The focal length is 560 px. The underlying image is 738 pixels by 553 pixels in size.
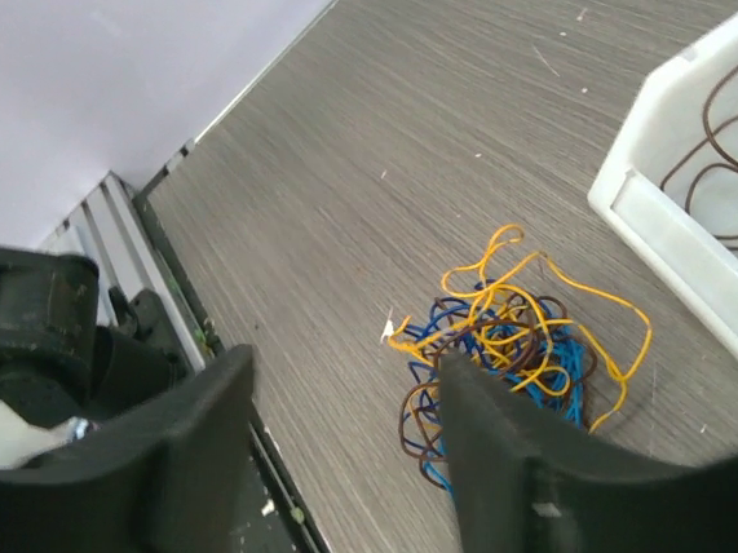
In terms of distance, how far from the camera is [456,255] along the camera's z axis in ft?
1.11

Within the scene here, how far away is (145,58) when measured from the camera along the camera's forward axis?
22.28 inches

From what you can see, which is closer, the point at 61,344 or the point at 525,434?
the point at 525,434

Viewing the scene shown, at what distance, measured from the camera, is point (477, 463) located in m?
0.11

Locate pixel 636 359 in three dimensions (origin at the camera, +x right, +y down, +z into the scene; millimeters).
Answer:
(123, 39, 259)

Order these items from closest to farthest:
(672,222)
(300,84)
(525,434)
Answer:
1. (525,434)
2. (672,222)
3. (300,84)

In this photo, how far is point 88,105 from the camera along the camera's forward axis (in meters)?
0.56

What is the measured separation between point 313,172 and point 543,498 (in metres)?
0.39

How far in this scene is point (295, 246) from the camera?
0.41 m

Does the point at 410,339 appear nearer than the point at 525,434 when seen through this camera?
No

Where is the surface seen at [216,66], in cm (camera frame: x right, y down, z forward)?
(-16.7, -22.9, 60.9)

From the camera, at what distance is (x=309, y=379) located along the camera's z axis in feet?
1.14

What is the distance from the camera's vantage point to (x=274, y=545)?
0.31 metres

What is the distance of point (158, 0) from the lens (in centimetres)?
54.3

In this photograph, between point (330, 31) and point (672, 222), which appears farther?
point (330, 31)

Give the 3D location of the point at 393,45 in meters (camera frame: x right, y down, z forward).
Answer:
(0.020, -0.188, 0.461)

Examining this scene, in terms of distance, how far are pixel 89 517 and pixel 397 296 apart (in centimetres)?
29.0

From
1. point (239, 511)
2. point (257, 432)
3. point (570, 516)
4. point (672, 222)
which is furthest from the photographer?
point (257, 432)

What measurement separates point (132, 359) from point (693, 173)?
33.8 cm

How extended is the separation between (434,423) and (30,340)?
21.4 cm

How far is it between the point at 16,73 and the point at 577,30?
487 mm

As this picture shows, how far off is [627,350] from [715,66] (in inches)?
4.96

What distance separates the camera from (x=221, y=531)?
11.7 cm
